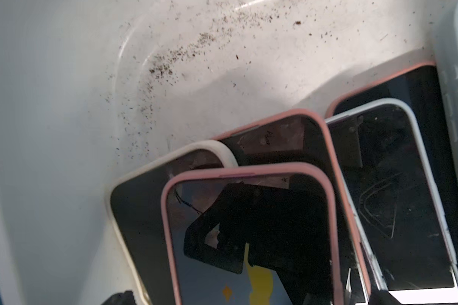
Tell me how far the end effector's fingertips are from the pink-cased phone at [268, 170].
roughly 0.05 m
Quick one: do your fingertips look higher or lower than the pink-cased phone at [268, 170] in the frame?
lower
